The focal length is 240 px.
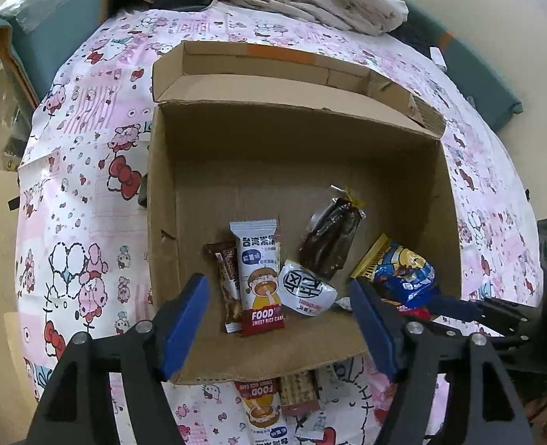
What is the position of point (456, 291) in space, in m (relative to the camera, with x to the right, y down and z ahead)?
(0.200, 0.077, 0.201)

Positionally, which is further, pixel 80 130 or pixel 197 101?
pixel 80 130

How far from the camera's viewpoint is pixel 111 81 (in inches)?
11.30

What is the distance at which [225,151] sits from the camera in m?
0.22

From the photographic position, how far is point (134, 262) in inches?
8.61

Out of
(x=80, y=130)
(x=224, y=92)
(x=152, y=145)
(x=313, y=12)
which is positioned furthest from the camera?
(x=313, y=12)

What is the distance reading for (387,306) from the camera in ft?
0.29

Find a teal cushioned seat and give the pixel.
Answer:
(54,35)

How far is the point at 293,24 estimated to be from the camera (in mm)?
549

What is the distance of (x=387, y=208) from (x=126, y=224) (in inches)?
12.62

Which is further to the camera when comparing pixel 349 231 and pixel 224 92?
pixel 349 231

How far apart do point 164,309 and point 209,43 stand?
310mm

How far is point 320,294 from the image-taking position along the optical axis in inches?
9.59

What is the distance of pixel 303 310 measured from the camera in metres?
0.24

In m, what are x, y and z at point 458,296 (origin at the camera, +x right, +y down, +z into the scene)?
(0.201, 0.083, 0.198)

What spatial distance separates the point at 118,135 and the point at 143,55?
0.20m

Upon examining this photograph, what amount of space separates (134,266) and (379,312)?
0.749ft

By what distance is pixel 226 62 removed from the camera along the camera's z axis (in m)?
0.27

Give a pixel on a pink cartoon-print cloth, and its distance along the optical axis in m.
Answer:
[80,208], 0.218 m
